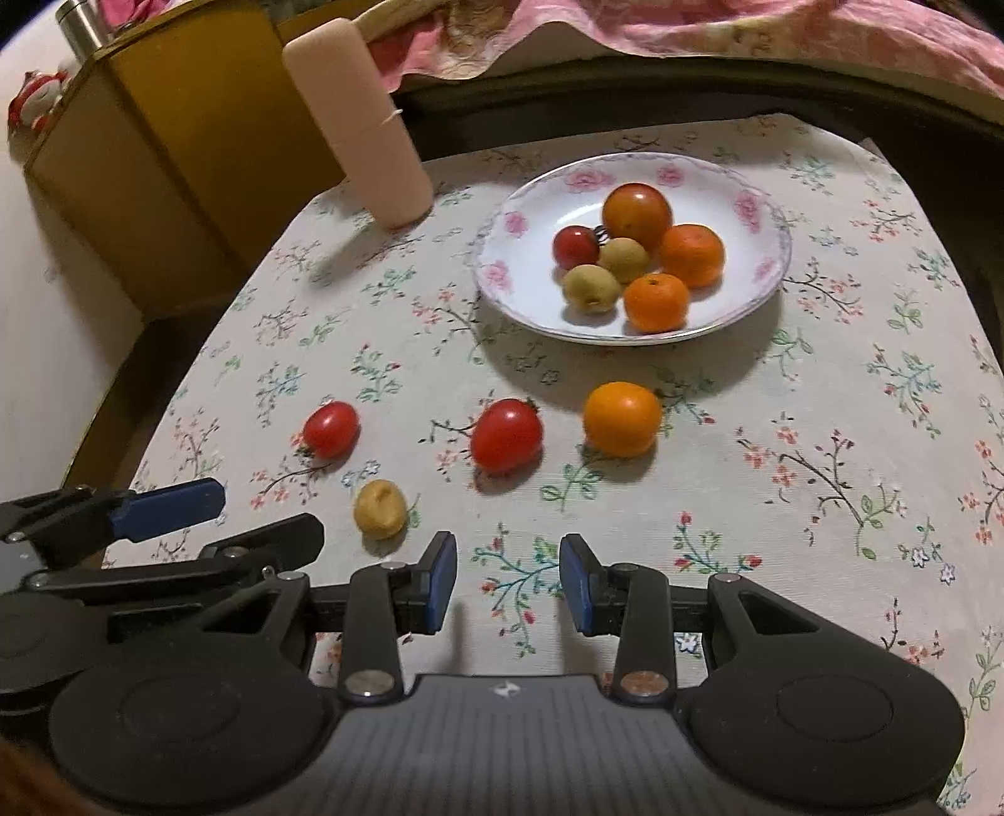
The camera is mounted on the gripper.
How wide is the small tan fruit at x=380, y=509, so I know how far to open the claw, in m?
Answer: about 0.026 meters
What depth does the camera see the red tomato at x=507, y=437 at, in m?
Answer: about 0.204 meters
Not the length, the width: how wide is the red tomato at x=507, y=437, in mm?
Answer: about 33 millimeters
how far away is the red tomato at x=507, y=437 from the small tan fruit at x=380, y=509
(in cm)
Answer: about 6.6 centimeters
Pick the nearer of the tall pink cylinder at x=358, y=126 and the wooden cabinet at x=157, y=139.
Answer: the tall pink cylinder
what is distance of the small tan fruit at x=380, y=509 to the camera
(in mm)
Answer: about 205 millimeters
